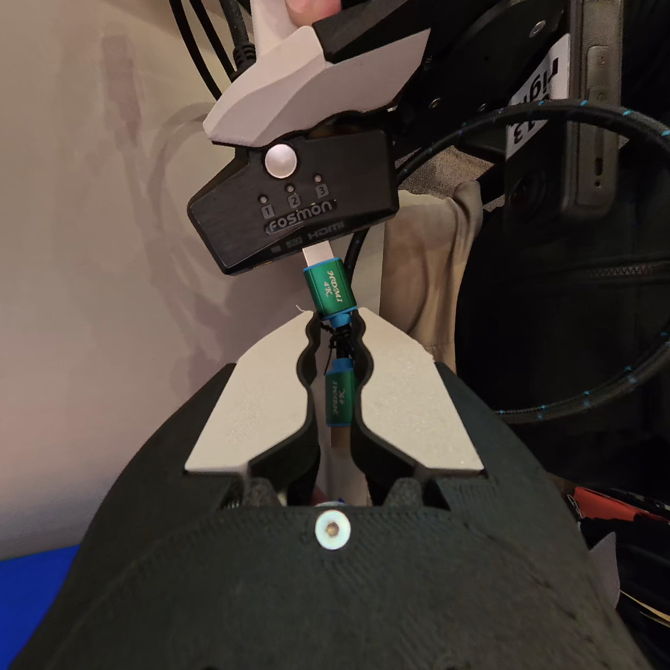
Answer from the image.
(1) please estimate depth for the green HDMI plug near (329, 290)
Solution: 135 mm
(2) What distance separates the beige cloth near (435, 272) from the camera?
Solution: 359 mm
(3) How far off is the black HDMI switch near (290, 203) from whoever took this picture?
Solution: 127 mm
